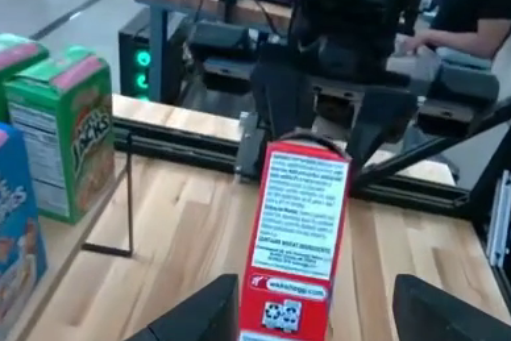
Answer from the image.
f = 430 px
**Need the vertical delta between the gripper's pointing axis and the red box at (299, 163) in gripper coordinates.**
Up 17 millimetres.

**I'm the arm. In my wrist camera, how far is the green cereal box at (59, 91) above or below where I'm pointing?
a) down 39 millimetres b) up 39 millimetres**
b

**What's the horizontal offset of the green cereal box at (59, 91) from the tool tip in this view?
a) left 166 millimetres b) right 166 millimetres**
a

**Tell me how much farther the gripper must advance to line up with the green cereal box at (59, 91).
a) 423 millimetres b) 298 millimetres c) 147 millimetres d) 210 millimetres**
d

